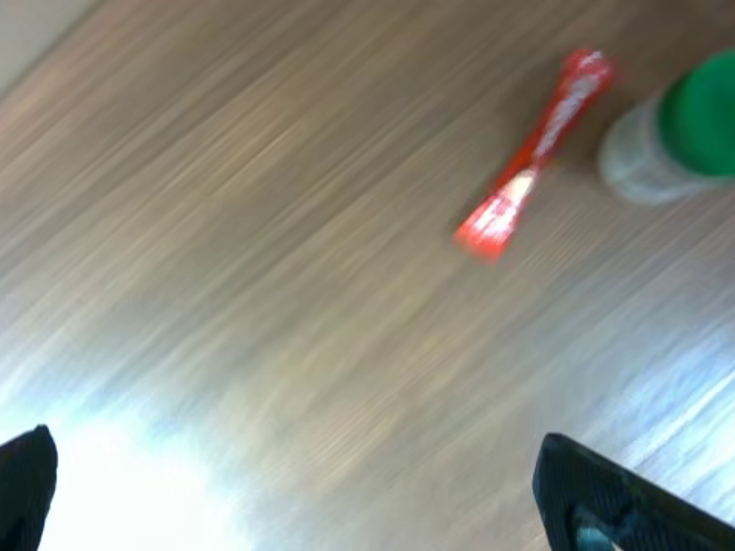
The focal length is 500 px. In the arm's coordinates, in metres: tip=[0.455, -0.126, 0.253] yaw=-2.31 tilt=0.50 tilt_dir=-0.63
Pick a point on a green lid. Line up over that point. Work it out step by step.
Green lid: pixel (723, 115)
Where the gripper would land: (319, 348)
Error right in the picture ≈ 0.203 m
Error up in the picture ≈ 0.125 m
Picture right, in the arm's axes = (cos(yaw), sin(yaw)) = (cos(-2.31), sin(-2.31)) = (-0.674, -0.739)
Picture up, in the arm's axes = (-sin(yaw), cos(yaw)) = (0.739, -0.674)
Move = error right × picture right + error up × picture up = 0.203 × (-0.674, -0.739) + 0.125 × (0.739, -0.674) = (-0.044, -0.234) m
Goal = tip + move = (0.455, -0.126) + (-0.044, -0.234) = (0.411, -0.360) m
Length of the move = √((-0.044)² + (-0.234)²) = 0.238 m
Lined up already (within 0.02 m)? 0.238 ≥ 0.02, so no
